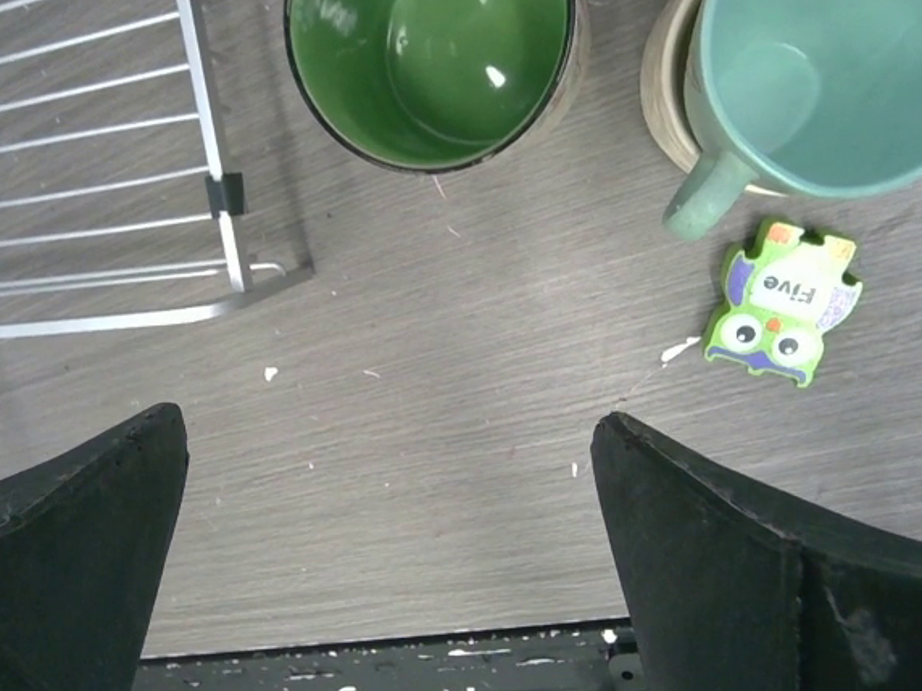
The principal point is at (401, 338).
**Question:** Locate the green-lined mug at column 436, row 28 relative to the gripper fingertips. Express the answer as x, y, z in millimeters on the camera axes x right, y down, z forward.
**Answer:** (20, -165, 180)

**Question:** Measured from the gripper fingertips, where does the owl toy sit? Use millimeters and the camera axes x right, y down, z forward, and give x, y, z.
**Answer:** (176, -39, 157)

